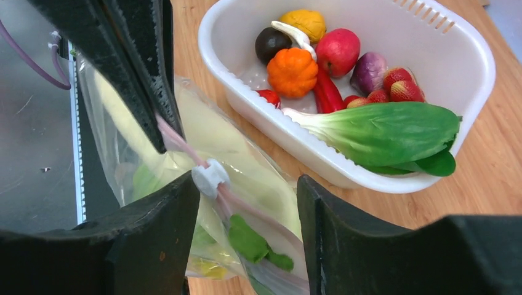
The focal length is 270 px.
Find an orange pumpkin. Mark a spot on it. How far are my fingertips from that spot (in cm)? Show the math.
Where the fingertips would meet: at (247, 178), depth ≈ 14.9 cm
Orange pumpkin: at (292, 67), depth ≈ 40.2 cm
Ahead = object depth - fingertip depth = 40.2 - 14.9 = 25.3 cm
Right of the fingertips ≈ 5.8 cm
Down from the fingertips ≈ -13.7 cm
Total distance = √(ahead² + right² + down²) = √(25.3² + 5.8² + (-13.7)²) = 29.3 cm
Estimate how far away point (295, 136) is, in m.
0.284
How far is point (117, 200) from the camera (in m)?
0.388
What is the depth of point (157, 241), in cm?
8.8
